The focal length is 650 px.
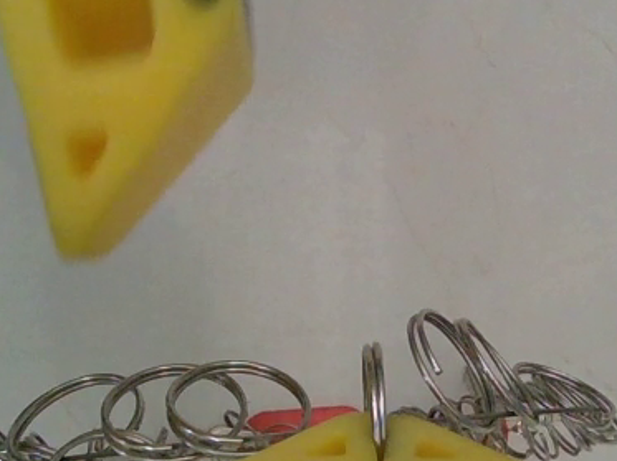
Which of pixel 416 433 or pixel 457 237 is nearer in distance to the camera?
pixel 416 433

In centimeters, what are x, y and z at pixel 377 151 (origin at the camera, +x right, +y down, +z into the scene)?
(3.1, -3.5, 28.6)

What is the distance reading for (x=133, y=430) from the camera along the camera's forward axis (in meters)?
0.23

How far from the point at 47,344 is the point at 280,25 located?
0.17m

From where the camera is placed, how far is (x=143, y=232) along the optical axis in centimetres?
25.9

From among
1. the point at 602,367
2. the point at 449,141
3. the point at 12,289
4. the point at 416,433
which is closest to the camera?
the point at 416,433

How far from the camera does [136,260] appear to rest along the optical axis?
0.26 metres

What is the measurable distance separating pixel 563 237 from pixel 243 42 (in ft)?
0.80

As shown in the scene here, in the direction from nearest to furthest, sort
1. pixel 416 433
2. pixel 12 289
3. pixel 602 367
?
pixel 416 433 → pixel 12 289 → pixel 602 367

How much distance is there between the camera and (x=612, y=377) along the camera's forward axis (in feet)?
0.88

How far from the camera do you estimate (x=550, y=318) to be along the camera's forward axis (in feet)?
0.89

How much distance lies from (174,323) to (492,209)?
143mm

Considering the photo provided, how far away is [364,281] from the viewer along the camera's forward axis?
0.27 meters

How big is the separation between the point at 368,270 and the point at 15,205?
137 mm

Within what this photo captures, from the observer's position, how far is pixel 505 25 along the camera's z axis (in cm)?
32.1

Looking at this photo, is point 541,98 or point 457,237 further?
point 541,98

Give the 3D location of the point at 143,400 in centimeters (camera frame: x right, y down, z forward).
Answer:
(-5.8, 6.0, 23.8)

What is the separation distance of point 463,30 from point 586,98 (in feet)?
0.23

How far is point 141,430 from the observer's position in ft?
0.77

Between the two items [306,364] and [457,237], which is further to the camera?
[457,237]

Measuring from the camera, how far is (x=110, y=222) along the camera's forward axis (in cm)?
8.0

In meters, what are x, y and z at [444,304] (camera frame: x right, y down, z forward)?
(0.057, 0.031, 0.267)

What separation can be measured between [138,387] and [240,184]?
8.8cm
